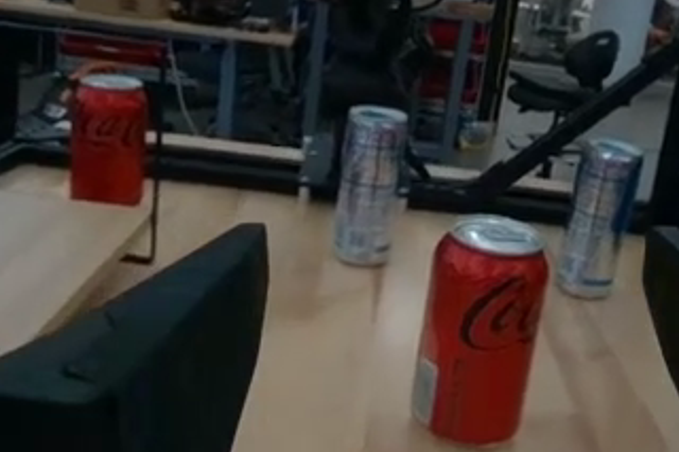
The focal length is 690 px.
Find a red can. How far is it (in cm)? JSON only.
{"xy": [489, 266], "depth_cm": 36.1}
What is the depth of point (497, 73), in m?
3.662
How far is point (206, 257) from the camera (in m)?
0.088
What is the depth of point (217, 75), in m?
3.372
